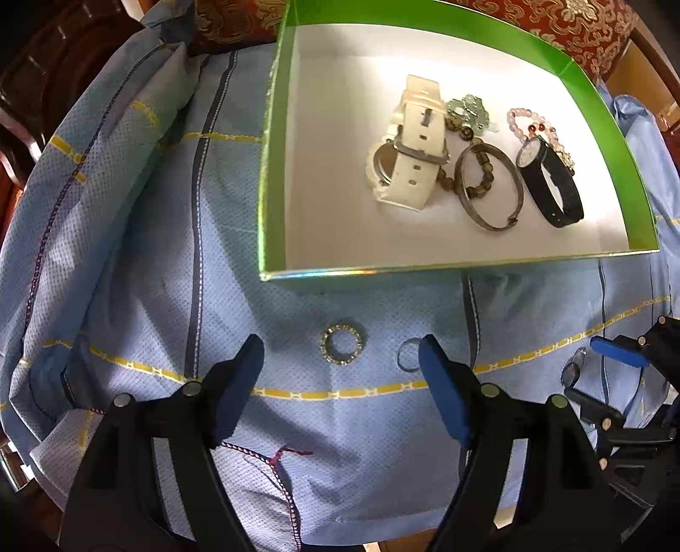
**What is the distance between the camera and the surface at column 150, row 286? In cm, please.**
I'd say 13.3 centimeters.

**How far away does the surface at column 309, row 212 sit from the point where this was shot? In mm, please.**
It's roughly 145 millimeters from the lens.

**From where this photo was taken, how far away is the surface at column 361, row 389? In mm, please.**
It's about 133 millimeters away.

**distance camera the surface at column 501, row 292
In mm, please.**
About 145 millimeters.

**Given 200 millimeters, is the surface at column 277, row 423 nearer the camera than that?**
yes

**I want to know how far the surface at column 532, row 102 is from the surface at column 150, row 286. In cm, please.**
Just about 36.9 centimeters.

